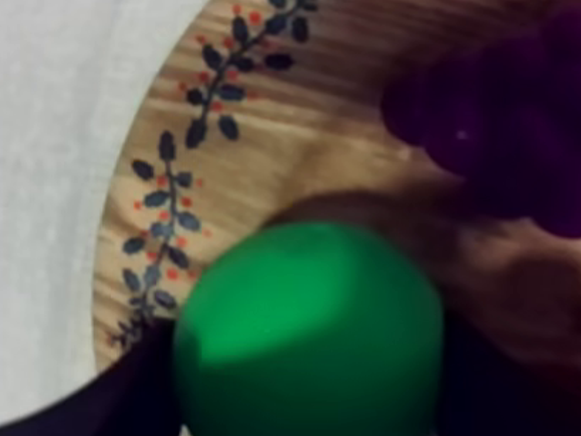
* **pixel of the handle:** handle not visible
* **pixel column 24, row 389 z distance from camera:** 187 mm
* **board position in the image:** column 264, row 120
